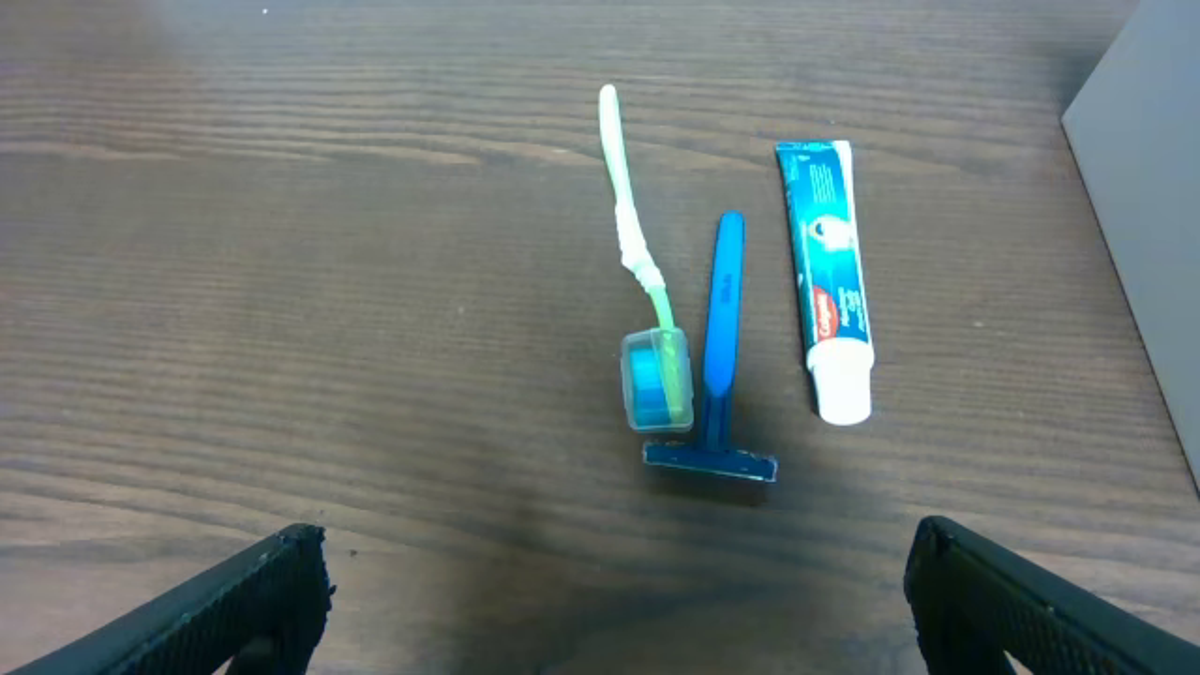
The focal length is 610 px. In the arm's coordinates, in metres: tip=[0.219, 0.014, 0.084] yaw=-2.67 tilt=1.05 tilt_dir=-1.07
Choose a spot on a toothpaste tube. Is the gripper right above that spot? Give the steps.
Toothpaste tube: at (814, 160)
Where the gripper would land: (611, 643)
Error right in the picture: about 0.086 m
Error up in the picture: about 0.182 m
Picture right, in the arm's axes = (cos(yaw), sin(yaw)) = (cos(-2.67), sin(-2.67)) = (-0.891, -0.454)
Picture up, in the arm's axes = (-sin(yaw), cos(yaw)) = (0.454, -0.891)
Move = error right * picture right + error up * picture up = 0.086 * (-0.891, -0.454) + 0.182 * (0.454, -0.891) = (0.006, -0.201) m
New position = tip + move = (0.219, 0.014) + (0.006, -0.201) = (0.225, -0.187) m
Distance to move = sqrt(0.006^2 + (-0.201)^2) = 0.201 m
Lined up (within 0.02 m)? 0.201 >= 0.02, so no
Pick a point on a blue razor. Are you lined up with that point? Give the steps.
Blue razor: at (705, 456)
Where the gripper would land: (611, 643)
Error right in the picture: about 0.030 m
Error up in the picture: about 0.053 m
Picture right, in the arm's axes = (cos(yaw), sin(yaw)) = (cos(-2.67), sin(-2.67)) = (-0.891, -0.454)
Picture up, in the arm's axes = (-sin(yaw), cos(yaw)) = (0.454, -0.891)
Move = error right * picture right + error up * picture up = 0.030 * (-0.891, -0.454) + 0.053 * (0.454, -0.891) = (-0.003, -0.061) m
New position = tip + move = (0.219, 0.014) + (-0.003, -0.061) = (0.216, -0.047) m
Distance to move = sqrt((-0.003)^2 + (-0.061)^2) = 0.061 m
Lined up (within 0.02 m)? 0.061 >= 0.02, so no
